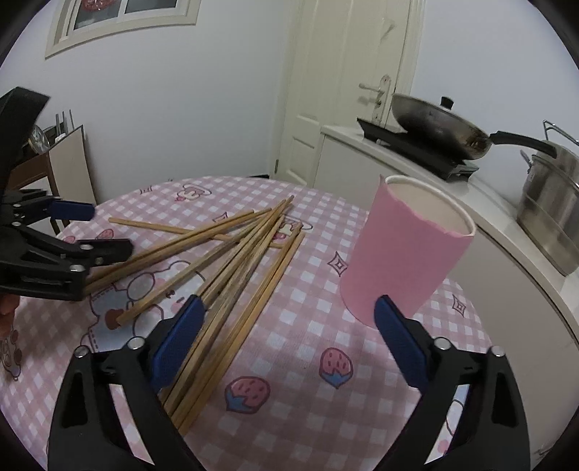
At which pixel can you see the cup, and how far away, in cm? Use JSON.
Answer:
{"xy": [405, 261], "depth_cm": 13.0}

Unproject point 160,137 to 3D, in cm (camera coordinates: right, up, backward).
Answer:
(-83.4, 63.1, -117.5)

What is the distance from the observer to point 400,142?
1.369ft

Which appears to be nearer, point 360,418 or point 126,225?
point 360,418

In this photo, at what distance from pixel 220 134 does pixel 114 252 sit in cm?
150.3

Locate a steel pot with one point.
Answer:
[554,203]

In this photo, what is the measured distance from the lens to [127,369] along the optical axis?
5.1cm

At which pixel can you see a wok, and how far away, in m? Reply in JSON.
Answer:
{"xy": [434, 126], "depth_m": 0.392}

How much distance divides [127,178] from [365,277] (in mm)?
1601

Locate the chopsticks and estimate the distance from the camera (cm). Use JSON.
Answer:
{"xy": [246, 261], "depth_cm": 20.6}

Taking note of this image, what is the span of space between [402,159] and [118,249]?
48.1 centimetres

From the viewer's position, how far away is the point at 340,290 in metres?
0.199

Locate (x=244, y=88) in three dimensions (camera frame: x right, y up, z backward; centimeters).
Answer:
(-30.1, 99.1, -126.2)

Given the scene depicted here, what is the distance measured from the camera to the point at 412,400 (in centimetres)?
11.7

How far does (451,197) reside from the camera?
312mm

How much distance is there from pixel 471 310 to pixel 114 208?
0.481m

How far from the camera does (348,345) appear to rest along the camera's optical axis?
156mm

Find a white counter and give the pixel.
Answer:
(481,203)

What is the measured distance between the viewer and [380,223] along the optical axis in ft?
0.468

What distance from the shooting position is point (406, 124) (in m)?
0.469

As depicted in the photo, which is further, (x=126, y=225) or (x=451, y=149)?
(x=451, y=149)

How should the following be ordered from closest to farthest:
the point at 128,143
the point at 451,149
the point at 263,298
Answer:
1. the point at 263,298
2. the point at 451,149
3. the point at 128,143
